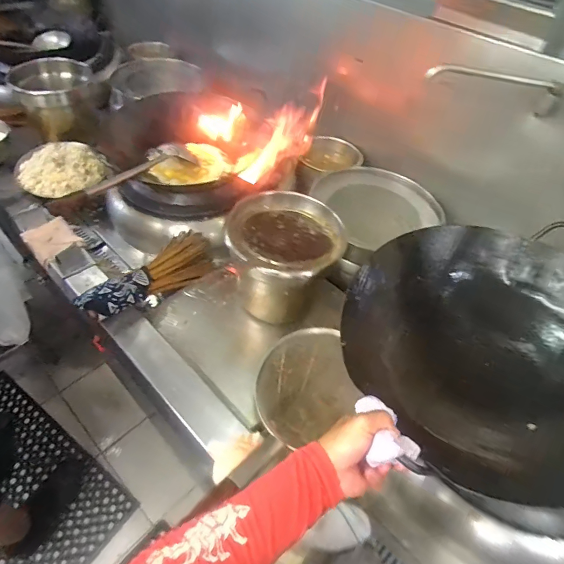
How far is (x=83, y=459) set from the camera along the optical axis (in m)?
1.412

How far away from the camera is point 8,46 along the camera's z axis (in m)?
1.418

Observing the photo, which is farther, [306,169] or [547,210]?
[306,169]

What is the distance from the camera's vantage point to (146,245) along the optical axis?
3.790 feet

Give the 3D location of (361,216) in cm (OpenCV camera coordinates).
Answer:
(20.6, -17.2, 106.6)

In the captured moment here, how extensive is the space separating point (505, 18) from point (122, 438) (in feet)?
5.606

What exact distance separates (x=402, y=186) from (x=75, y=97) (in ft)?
3.241

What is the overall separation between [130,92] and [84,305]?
1.047m

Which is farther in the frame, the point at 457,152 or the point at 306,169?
the point at 306,169

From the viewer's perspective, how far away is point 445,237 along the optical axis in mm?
720

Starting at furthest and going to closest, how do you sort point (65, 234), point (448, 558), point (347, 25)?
point (347, 25)
point (65, 234)
point (448, 558)

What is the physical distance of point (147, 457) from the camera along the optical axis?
183.4cm

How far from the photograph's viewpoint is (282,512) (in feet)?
1.395

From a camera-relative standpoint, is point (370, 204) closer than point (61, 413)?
Yes

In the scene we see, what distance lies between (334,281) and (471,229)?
0.886 feet

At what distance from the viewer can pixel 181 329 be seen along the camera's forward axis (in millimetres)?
869

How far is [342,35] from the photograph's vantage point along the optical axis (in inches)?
69.60

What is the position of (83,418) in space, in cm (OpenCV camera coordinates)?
(-78.2, 53.5, 159.6)

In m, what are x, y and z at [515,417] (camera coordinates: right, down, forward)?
(0.352, 0.203, 0.637)

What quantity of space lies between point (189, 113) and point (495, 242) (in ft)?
3.119

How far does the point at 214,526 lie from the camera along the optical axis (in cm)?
40.4

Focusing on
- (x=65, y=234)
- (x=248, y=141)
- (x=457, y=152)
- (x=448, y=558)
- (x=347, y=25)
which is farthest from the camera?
(x=347, y=25)

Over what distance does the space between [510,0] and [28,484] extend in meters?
1.883
